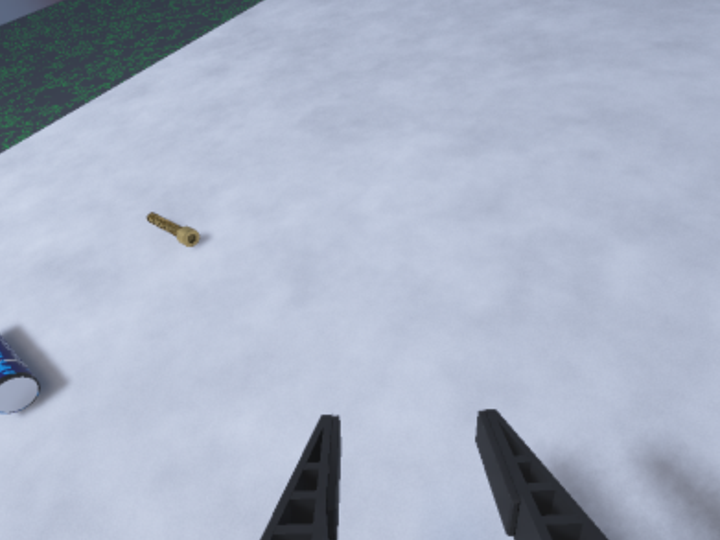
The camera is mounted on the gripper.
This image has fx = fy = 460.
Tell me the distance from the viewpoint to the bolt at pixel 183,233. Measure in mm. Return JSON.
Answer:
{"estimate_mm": 295}
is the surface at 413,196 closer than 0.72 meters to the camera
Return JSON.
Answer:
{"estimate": true}
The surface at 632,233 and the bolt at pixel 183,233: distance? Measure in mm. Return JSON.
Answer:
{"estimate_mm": 267}
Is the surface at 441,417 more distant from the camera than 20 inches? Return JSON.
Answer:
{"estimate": false}
